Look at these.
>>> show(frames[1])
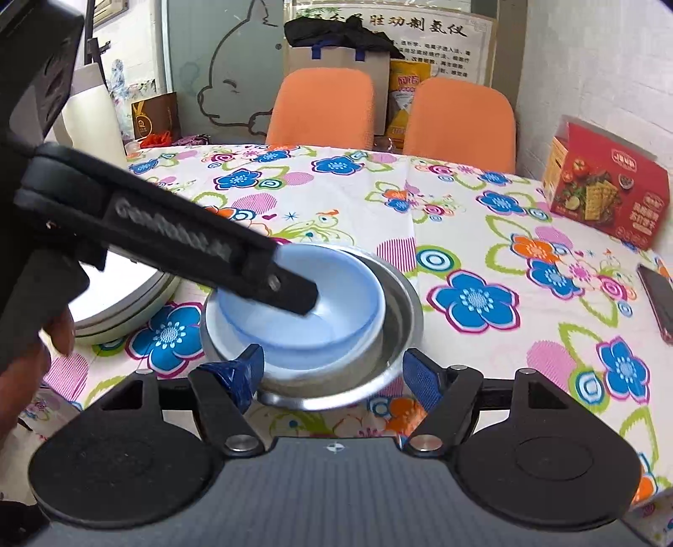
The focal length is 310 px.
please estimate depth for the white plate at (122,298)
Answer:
About 0.200 m.
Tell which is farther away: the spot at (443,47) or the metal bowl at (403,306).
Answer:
The spot at (443,47).
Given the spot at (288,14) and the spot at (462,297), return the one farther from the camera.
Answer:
The spot at (288,14).
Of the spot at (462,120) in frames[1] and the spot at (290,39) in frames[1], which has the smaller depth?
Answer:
The spot at (462,120) in frames[1].
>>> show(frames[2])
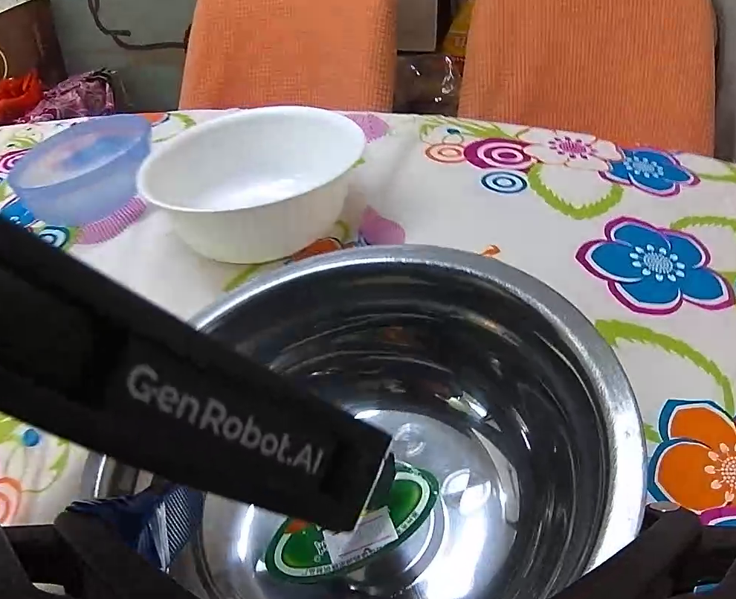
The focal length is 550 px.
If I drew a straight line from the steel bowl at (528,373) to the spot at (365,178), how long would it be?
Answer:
About 0.226 m.
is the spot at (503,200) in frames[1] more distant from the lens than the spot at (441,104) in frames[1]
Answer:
No.
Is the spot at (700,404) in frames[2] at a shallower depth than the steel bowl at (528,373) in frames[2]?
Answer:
No.
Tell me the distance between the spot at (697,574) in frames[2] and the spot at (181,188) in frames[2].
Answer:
About 0.292 m.
